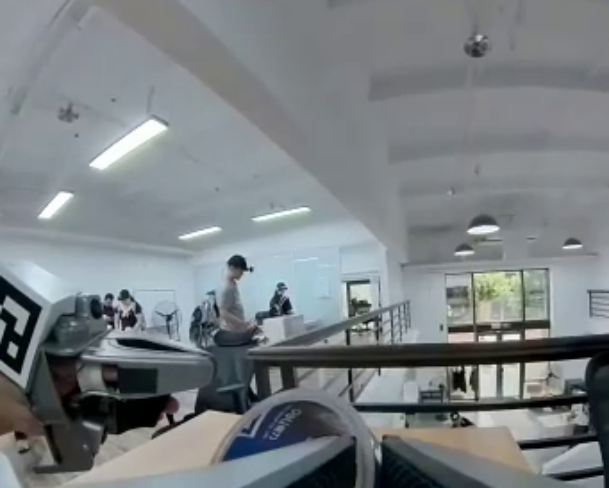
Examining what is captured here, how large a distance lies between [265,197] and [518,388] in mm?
9246

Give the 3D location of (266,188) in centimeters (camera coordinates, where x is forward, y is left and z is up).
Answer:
(613.5, 82.2, 120.5)

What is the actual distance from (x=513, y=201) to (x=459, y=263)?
2389 millimetres

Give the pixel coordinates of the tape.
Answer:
[283,426]

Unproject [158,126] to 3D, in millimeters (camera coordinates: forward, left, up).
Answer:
(2473, 1367, 1112)

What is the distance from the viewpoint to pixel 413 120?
12.217ft

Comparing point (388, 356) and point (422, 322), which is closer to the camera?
point (388, 356)

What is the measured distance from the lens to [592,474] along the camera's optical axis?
1.306ft

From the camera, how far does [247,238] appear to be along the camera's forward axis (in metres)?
6.92

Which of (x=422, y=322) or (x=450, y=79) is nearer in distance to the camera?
(x=450, y=79)

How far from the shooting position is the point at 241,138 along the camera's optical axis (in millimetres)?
4335

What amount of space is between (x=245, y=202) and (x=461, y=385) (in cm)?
812.0

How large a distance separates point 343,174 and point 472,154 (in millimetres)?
3199

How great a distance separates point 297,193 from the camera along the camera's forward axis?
6.31m

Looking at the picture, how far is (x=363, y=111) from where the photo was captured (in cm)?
343.5

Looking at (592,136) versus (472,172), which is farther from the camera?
(472,172)

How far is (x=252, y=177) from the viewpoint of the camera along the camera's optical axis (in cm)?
568.9

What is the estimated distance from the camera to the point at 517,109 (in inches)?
118.90
